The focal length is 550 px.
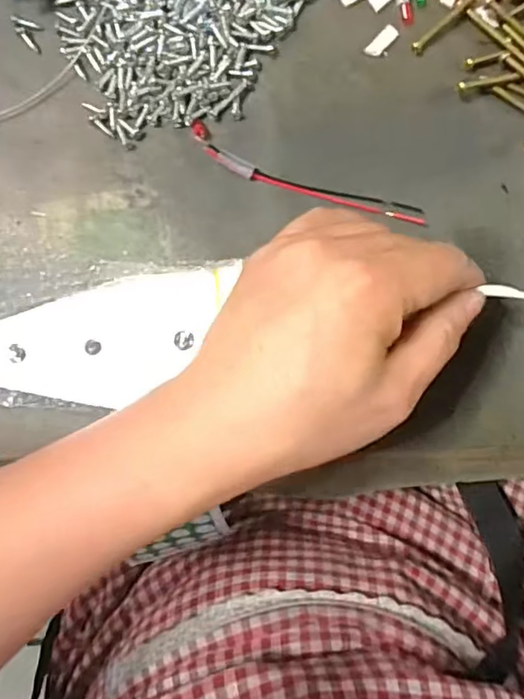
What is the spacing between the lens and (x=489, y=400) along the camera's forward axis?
26.3 cm

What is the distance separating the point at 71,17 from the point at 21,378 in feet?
0.57

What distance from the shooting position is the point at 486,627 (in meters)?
0.34

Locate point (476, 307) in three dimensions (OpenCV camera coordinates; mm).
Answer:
(81, -16, 203)

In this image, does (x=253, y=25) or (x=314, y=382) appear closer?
(x=314, y=382)

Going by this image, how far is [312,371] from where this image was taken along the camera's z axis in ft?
0.55

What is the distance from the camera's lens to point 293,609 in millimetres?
299

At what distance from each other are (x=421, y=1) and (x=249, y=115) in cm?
10.3

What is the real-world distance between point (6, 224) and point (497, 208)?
0.770 ft

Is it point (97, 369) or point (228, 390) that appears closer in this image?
point (228, 390)

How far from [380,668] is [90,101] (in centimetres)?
29.8

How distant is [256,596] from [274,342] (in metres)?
0.19

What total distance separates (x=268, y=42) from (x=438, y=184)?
0.11 m

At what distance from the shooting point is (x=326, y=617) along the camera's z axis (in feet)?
0.97

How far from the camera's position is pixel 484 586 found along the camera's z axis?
36.9 cm

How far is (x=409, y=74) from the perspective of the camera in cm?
25.7

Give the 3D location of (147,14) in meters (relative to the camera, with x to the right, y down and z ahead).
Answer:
(-0.055, -0.161, 0.249)

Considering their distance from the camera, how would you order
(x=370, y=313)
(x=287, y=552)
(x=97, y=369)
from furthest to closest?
(x=287, y=552), (x=97, y=369), (x=370, y=313)

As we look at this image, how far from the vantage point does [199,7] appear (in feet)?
0.82

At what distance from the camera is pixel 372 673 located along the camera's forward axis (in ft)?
0.85

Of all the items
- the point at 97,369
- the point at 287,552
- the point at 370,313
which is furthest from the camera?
the point at 287,552

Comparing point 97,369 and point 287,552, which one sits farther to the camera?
point 287,552

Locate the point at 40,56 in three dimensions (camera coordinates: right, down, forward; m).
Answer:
(-0.110, -0.145, 0.259)
